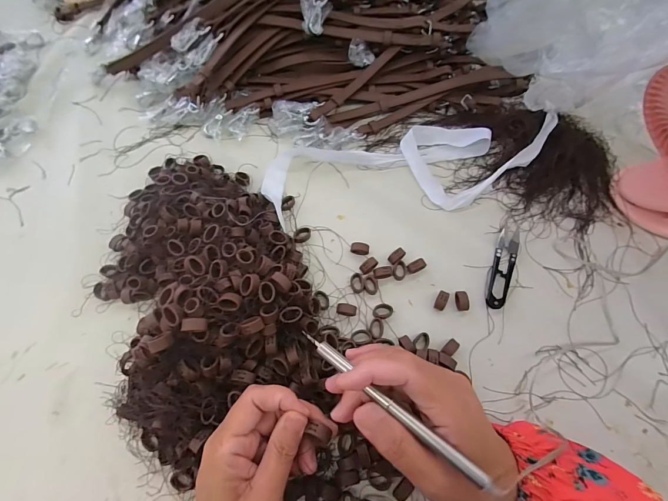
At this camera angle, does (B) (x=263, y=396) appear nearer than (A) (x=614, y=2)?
Yes

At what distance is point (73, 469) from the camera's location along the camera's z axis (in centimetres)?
29.6

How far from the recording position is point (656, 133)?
0.348 meters

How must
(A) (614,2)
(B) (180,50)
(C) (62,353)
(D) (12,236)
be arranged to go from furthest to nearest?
(B) (180,50)
(D) (12,236)
(C) (62,353)
(A) (614,2)

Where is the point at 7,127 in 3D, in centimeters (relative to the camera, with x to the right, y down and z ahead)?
(-44.6, -16.8, 44.6)

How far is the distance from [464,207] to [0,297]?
54.0 cm

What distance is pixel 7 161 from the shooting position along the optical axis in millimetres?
437

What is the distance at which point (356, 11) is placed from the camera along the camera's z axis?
46.4 cm

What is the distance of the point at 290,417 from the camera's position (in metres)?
0.230

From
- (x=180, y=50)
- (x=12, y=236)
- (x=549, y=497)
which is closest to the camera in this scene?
(x=549, y=497)

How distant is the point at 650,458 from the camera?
0.945 ft

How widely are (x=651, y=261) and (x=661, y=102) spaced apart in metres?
0.160

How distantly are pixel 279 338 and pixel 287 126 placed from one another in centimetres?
28.5

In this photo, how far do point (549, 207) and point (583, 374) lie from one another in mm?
187

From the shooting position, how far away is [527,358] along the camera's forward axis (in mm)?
329

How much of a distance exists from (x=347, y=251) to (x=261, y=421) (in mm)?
200

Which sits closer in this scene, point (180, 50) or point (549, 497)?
point (549, 497)

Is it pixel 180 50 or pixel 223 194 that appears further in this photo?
pixel 180 50

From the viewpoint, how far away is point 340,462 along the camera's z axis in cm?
28.7

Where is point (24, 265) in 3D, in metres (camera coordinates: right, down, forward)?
(-0.356, 0.017, 0.376)

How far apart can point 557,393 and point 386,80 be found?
434 mm

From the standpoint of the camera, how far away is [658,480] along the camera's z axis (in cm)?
28.1

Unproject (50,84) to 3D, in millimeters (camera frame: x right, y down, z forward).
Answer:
(-428, -251, 493)
